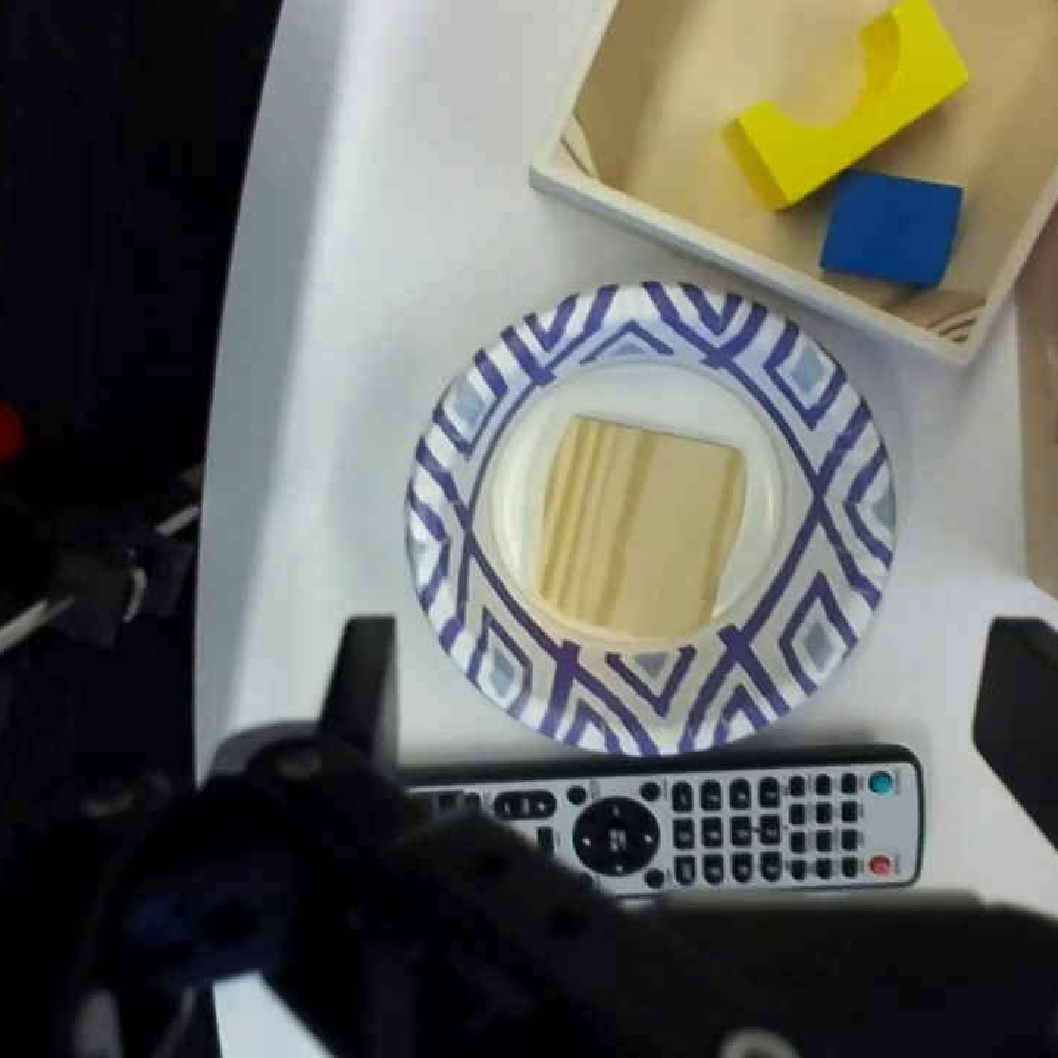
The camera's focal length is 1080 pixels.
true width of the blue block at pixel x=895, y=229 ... 37 mm
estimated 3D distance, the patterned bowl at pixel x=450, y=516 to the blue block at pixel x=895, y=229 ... 160 mm
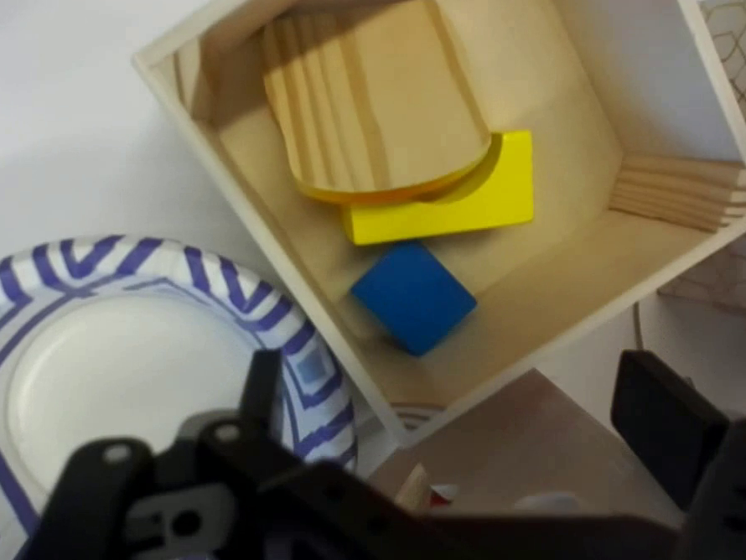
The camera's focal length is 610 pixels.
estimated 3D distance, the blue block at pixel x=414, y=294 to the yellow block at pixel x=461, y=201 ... 34 mm
